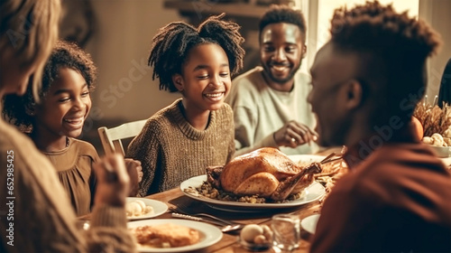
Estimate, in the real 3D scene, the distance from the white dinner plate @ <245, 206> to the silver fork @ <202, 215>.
Just about 11.7 cm.
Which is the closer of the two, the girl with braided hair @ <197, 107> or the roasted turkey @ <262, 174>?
The roasted turkey, I think.
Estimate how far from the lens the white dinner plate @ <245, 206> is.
I'd say 240.5 cm.
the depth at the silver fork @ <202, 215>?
The silver fork @ <202, 215> sits about 237.2 cm away.
